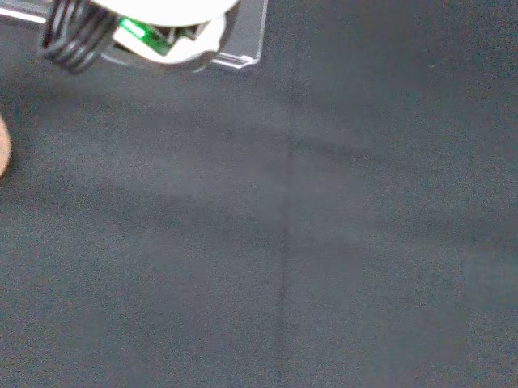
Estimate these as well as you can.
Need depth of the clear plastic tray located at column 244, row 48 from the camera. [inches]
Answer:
about 15.2 in
